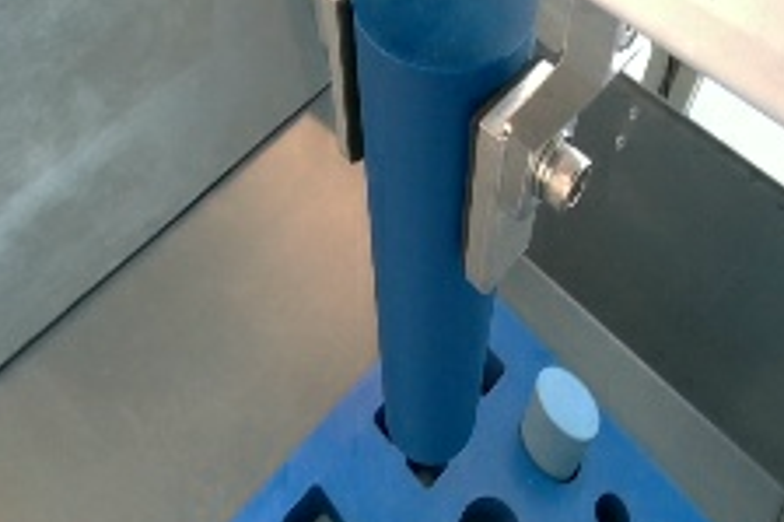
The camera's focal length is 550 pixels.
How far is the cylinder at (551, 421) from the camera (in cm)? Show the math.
True span: about 4.3 cm
Edges: (527, 413), (593, 437)
Span in the image = sqrt((593 - 527)^2 + (437 - 413)^2) = 70 px
Depth = focal length * true span / span in the image = 550 * 4.3 / 70 = 33.8 cm
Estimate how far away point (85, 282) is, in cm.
48.0
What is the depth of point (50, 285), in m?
0.466
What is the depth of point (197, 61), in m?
0.528
